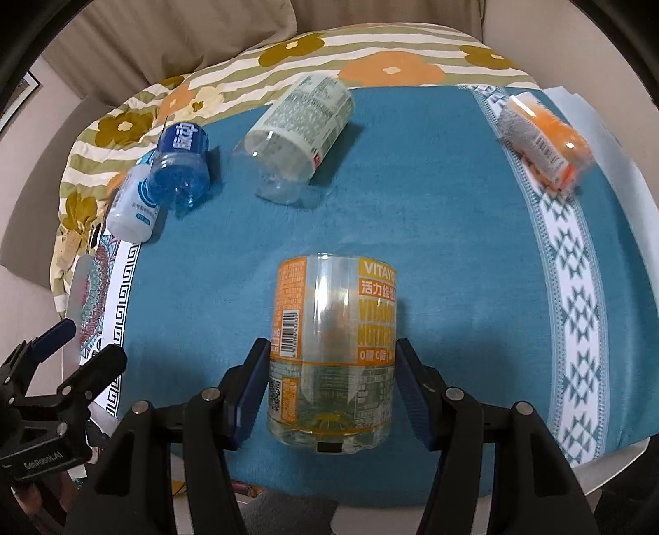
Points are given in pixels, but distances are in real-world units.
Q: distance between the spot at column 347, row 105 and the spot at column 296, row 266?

15.9 cm

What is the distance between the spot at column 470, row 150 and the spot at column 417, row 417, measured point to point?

21.4 cm

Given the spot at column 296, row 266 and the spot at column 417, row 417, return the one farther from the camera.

the spot at column 296, row 266

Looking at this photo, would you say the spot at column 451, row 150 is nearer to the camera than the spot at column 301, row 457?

nope

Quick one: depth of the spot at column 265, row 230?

19.5 cm

